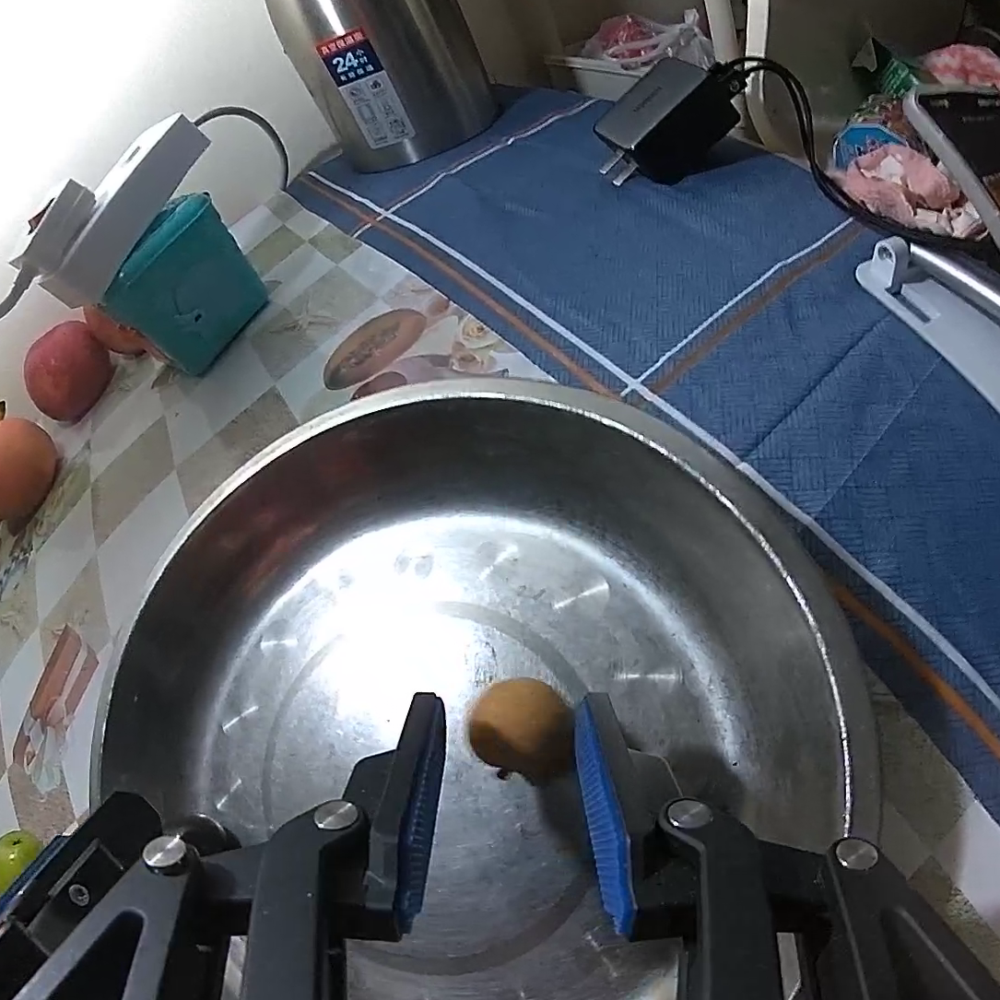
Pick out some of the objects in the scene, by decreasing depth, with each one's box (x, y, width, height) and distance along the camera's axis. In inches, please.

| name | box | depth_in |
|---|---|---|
| brown round fruit | [83, 305, 66, 52] | 12.1 |
| brown round fruit | [24, 320, 90, 102] | 11.7 |
| teal plastic container | [100, 194, 168, 181] | 9.5 |
| brown round fruit | [323, 309, 104, 82] | 9.4 |
| black power adapter | [594, 58, 151, 128] | 8.2 |
| white power strip | [10, 114, 200, 195] | 7.1 |

